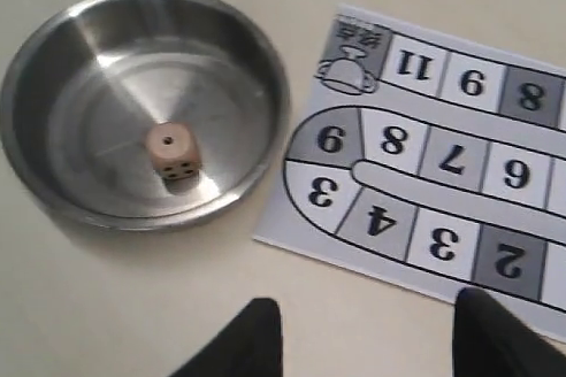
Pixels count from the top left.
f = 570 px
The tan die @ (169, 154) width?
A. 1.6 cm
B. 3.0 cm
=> B
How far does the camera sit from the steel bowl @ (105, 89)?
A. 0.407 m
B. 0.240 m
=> A
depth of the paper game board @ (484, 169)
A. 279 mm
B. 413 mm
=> B
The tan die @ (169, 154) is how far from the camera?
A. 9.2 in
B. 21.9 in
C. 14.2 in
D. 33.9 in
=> C
